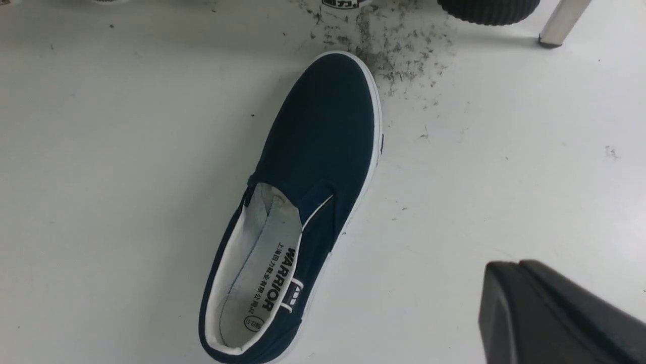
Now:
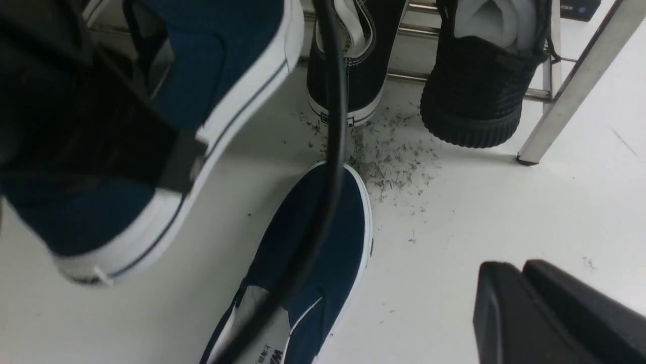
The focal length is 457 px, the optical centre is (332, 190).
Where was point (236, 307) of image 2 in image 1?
[246, 207]
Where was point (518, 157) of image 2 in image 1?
[539, 40]
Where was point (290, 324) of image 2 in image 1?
[302, 221]
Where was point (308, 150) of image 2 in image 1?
[310, 43]
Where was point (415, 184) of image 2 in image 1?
[427, 74]
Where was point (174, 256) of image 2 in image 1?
[177, 161]
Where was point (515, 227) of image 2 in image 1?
[534, 116]
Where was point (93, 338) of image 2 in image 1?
[104, 245]
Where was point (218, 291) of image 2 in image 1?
[225, 194]
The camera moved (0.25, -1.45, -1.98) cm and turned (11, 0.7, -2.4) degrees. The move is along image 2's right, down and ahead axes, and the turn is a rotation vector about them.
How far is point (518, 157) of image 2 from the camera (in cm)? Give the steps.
Same point in image 1: (539, 40)
Lens distortion: small
With the camera's turn undone = (539, 40) rotated by (-11, -0.7, 2.4) degrees = (528, 141)
Parallax in y = 141 - 157 = -16 px
Pixels from centre = 141 - 190 = -49 px
Depth = (focal length × move down - pixels from centre × move ahead) / parallax = (457 × (-1.45) - (-49) × (-1.98)) / (-16) = (-662.65 - 97.02) / (-16) = -759.67 / (-16) = 47.5 cm
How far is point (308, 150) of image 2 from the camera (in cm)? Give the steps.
Same point in image 1: (310, 43)
Lens distortion: small
With the camera's turn undone = (310, 43) rotated by (-11, -0.7, 2.4) degrees = (310, 134)
Parallax in y = 134 - 150 = -16 px
Pixels from centre = 134 - 190 = -56 px
Depth = (focal length × move down - pixels from centre × move ahead) / parallax = (457 × (-1.45) - (-56) × (-1.98)) / (-16) = (-662.65 - 110.88) / (-16) = -773.53 / (-16) = 48.3 cm
